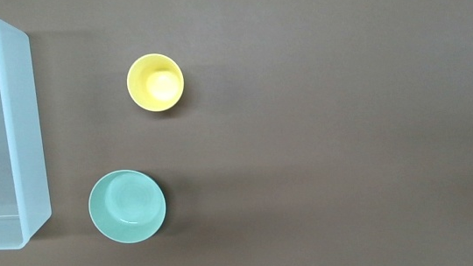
For a 200 mm opening, is the mint-green bowl at (125, 201) narrow enough? Format: JSON
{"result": true}
What's the z-distance of the mint-green bowl at (125, 201) from the camera? (Unit: mm) Format: JSON
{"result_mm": 577}
Depth of the yellow cup at (155, 77) from the viewer? (Unit: mm) Format: JSON
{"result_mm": 532}
